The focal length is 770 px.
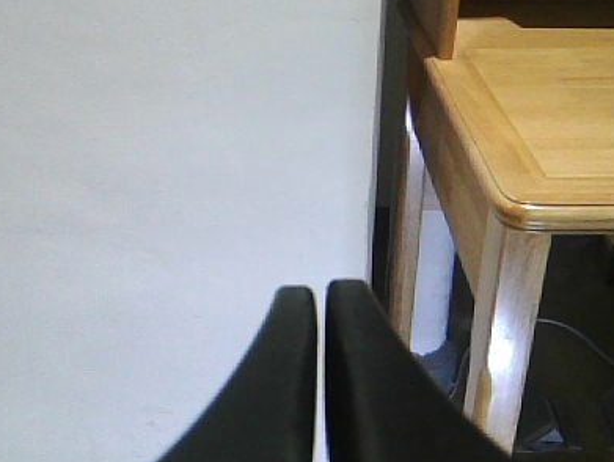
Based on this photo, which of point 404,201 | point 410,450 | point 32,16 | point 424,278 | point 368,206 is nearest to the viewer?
point 410,450

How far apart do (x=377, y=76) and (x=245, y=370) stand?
73.3cm

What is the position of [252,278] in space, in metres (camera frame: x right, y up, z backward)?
(-0.065, -0.056, -0.936)

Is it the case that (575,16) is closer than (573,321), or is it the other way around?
(575,16)

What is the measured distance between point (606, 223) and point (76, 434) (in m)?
0.76

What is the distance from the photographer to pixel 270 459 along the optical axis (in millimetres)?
75

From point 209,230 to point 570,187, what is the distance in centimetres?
44.3

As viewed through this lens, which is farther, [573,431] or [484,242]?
[573,431]

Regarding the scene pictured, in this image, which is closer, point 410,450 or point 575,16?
point 410,450

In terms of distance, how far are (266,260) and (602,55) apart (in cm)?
43.7

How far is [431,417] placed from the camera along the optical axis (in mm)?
83

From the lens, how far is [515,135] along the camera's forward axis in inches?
25.54

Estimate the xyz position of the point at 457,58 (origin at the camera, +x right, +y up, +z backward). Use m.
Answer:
(0.159, 0.180, -0.803)

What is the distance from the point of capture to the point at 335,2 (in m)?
0.76

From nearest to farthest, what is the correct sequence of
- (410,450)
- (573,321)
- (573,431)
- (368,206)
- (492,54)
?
1. (410,450)
2. (492,54)
3. (368,206)
4. (573,431)
5. (573,321)

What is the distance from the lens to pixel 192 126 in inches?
32.53

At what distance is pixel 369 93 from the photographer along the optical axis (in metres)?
0.81

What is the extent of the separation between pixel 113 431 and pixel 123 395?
0.06 m

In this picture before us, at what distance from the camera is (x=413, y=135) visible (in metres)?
0.94

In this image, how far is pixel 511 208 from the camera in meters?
0.57

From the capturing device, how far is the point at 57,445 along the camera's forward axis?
106.2cm

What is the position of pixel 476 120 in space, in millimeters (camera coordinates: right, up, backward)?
(148, 96, -673)

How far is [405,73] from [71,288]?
472mm
